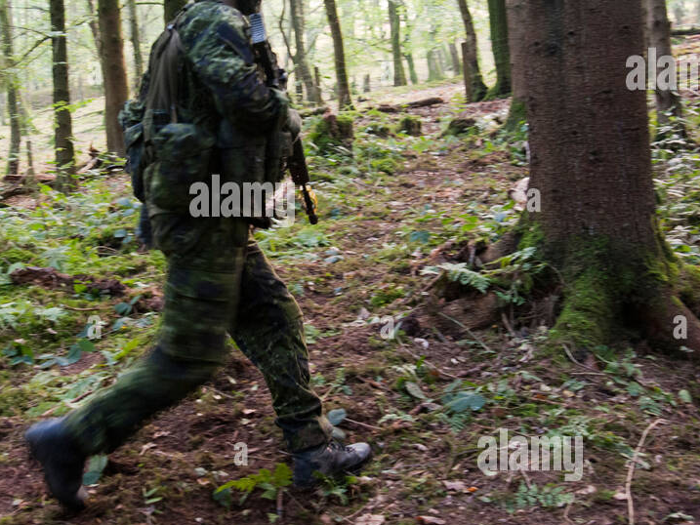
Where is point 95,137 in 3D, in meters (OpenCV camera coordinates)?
(-9.88, -4.88, 28.99)

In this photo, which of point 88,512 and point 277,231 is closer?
point 88,512

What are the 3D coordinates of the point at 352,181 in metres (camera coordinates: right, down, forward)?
(0.02, -1.04, 9.90)

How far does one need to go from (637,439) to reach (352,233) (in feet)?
13.7

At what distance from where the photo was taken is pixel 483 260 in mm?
5355

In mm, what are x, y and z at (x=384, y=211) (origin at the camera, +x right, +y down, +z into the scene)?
(345, -547, 8355)

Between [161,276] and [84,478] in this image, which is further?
[161,276]

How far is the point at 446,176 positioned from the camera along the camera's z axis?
390 inches

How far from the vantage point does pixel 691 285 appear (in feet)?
15.6

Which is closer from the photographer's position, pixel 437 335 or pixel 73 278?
pixel 437 335

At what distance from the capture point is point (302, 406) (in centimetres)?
390

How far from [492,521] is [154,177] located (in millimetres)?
2178

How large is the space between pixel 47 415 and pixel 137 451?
777 millimetres

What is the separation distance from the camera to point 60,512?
12.0 ft

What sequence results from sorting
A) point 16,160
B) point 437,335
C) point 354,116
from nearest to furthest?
point 437,335 < point 354,116 < point 16,160

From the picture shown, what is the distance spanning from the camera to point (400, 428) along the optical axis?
14.1ft

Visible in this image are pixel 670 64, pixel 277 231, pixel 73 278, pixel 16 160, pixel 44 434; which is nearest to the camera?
pixel 44 434

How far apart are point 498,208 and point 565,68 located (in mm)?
2143

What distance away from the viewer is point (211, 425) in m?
4.54

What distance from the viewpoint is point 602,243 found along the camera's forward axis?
4.64 metres

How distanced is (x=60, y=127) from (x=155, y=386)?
29.5 feet

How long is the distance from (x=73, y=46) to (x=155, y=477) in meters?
32.8

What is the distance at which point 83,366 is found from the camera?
5.24 meters
